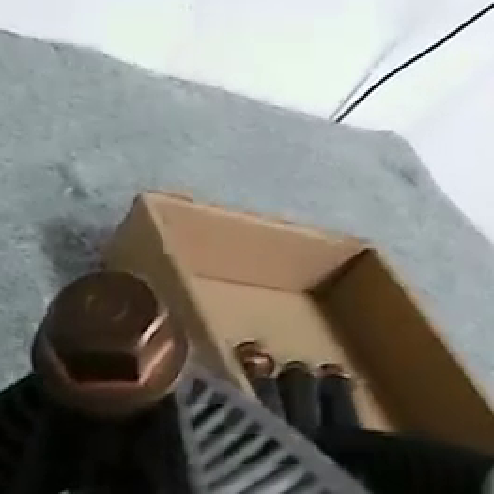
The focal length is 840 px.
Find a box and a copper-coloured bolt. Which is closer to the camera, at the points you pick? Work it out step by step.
Box: pixel (239, 277), depth ~ 47.7 cm
Copper-coloured bolt: pixel (109, 348), depth ~ 11.0 cm
Compare the depths: 11.0 < 47.7
Answer: copper-coloured bolt
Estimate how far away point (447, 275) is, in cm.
64.3
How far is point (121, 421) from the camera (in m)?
0.114
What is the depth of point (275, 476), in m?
0.097
